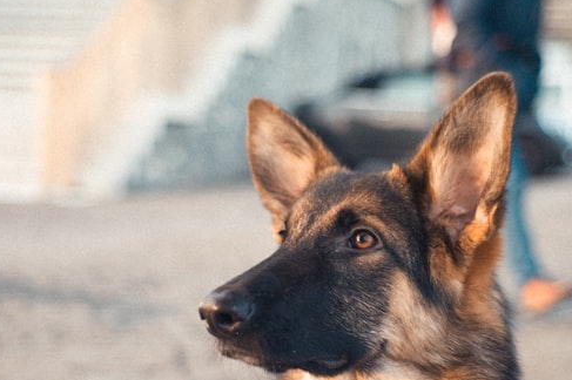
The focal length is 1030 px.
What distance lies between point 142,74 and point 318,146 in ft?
41.7

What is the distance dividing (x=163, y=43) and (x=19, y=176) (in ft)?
10.2

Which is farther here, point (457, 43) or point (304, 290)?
point (457, 43)

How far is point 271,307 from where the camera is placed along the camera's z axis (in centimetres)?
239

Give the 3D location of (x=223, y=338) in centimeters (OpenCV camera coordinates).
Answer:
(-14, 34, 236)

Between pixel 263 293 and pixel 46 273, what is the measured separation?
639 centimetres

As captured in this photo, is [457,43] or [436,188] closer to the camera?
[436,188]

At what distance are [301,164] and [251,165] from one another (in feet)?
0.48

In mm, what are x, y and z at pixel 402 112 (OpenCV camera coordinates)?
(1960, -1310, 17377)

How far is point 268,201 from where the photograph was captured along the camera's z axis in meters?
3.09

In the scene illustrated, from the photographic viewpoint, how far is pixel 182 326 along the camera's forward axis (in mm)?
6960

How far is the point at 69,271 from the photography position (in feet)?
28.4

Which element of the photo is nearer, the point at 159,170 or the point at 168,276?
the point at 168,276

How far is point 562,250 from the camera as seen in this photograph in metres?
10.6

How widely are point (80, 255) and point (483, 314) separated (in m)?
7.25

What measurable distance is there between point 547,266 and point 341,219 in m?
7.36

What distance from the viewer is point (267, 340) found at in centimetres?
235

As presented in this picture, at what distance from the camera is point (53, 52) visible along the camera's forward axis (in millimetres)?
16865

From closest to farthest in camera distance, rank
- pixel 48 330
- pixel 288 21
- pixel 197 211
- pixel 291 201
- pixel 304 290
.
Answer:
1. pixel 304 290
2. pixel 291 201
3. pixel 48 330
4. pixel 197 211
5. pixel 288 21

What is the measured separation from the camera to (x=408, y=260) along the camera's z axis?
8.64ft

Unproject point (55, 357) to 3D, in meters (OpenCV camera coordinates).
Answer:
(-1.35, 0.99, 6.07)

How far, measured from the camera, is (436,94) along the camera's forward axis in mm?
17575

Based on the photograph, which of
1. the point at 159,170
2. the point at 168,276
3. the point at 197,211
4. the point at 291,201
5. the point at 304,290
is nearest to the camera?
the point at 304,290
